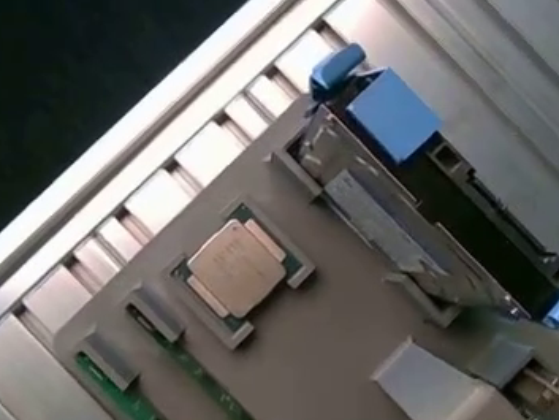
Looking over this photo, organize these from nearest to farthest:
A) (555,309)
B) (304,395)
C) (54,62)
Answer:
(555,309) < (304,395) < (54,62)

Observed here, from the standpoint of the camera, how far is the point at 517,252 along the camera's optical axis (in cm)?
20.6

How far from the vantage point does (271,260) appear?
0.337m

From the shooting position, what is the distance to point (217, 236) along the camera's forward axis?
33.8 cm

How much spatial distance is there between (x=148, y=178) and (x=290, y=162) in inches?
3.65

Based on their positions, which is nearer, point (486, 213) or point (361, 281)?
point (486, 213)

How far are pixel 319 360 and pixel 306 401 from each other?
0.078 ft

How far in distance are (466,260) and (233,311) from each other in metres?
0.157

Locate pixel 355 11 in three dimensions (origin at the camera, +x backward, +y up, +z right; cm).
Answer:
(-37.1, 11.7, 4.5)

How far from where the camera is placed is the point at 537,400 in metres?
0.299

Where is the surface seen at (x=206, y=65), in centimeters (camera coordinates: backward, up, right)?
(-36.7, 8.4, -4.3)

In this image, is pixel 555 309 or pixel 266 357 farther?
pixel 266 357

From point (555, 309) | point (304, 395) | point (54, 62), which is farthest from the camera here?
point (54, 62)

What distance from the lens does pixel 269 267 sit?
337 millimetres

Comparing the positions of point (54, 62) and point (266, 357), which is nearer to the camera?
point (266, 357)

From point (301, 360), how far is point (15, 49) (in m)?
1.105

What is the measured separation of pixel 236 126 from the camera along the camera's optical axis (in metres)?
0.369

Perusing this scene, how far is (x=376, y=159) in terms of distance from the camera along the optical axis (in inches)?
8.13

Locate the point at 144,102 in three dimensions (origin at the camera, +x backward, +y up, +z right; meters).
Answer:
(-0.364, 0.063, -0.078)

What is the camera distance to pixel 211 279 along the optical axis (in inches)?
13.22

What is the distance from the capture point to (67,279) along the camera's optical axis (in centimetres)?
35.6

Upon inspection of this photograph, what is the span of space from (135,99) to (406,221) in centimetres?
106.8

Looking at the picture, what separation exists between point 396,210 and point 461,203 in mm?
28
